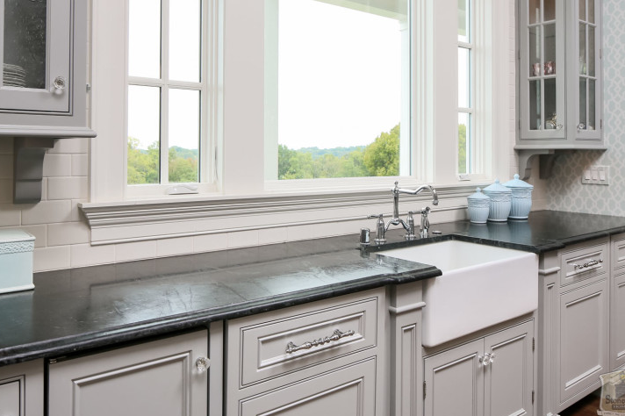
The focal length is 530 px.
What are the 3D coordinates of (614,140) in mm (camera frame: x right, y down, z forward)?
(1998, -444, 3497)

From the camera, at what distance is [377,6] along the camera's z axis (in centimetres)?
302

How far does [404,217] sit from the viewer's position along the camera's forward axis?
2.92 meters

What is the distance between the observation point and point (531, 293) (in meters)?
2.31

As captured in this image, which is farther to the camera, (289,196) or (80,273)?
(289,196)

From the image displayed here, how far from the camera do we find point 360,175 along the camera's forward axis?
297 centimetres

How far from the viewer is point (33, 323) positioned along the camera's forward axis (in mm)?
1263

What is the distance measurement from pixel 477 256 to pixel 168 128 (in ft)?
5.18

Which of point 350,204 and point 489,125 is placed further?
point 489,125

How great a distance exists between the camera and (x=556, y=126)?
11.0 feet

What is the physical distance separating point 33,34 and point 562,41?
9.95 feet

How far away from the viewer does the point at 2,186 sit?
5.70ft

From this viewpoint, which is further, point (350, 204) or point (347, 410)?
point (350, 204)

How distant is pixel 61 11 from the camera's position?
146 cm

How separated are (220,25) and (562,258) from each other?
6.19 feet

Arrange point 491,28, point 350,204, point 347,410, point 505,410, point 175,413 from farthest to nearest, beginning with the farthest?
point 491,28, point 350,204, point 505,410, point 347,410, point 175,413

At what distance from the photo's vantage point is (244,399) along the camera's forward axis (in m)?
1.47

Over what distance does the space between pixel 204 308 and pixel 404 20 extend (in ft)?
7.79

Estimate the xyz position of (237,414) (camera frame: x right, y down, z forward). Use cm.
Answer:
(-21, 57, 146)

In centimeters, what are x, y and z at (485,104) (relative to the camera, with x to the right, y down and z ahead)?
(114, -68, 348)

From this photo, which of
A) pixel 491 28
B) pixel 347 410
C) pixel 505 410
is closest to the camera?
pixel 347 410

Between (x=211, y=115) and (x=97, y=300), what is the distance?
1.04 metres

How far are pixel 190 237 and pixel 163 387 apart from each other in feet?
2.87
